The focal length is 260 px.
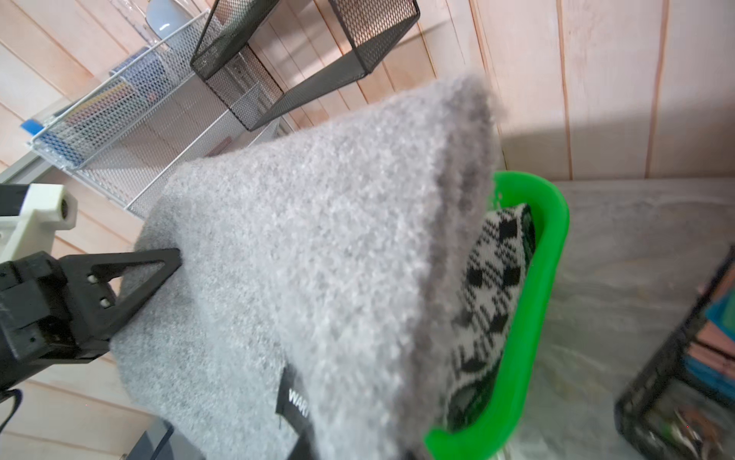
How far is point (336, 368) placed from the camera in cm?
7.2

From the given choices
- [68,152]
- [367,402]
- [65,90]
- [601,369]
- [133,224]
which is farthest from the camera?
[133,224]

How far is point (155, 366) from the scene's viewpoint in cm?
21.1

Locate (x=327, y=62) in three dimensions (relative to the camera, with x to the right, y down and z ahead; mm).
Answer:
(-50, -276, 463)

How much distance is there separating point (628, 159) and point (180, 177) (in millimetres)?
504

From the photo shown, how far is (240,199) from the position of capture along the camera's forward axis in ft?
0.52

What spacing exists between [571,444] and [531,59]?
1.193ft

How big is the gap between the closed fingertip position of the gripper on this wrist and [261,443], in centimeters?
9.7

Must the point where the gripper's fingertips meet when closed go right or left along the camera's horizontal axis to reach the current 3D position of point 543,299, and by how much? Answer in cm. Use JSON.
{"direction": "right", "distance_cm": 14.1}

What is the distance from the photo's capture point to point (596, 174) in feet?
1.14

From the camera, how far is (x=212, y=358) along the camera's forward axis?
186mm

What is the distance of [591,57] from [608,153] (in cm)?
11.8

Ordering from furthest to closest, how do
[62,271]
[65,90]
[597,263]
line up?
[65,90] > [597,263] > [62,271]

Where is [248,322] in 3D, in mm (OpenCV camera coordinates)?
(-64, 53, 154)

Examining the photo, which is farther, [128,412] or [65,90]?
[128,412]

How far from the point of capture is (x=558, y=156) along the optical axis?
1.193ft

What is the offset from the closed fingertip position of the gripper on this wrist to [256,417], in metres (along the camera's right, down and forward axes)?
(-0.058, 0.053, 0.055)

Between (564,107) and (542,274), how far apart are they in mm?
238

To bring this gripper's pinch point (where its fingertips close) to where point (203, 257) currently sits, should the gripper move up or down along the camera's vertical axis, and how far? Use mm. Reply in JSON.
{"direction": "up", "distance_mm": 30}

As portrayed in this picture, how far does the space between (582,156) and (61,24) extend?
2.529ft

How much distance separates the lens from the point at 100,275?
0.674 feet

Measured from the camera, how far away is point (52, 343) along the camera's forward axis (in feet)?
0.59

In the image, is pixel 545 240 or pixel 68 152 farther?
pixel 68 152

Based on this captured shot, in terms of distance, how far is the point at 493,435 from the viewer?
0.531 ft

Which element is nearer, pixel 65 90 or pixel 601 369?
pixel 601 369

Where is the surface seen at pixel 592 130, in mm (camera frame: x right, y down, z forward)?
(294, -111, 318)

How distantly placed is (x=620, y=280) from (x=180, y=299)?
0.40 metres
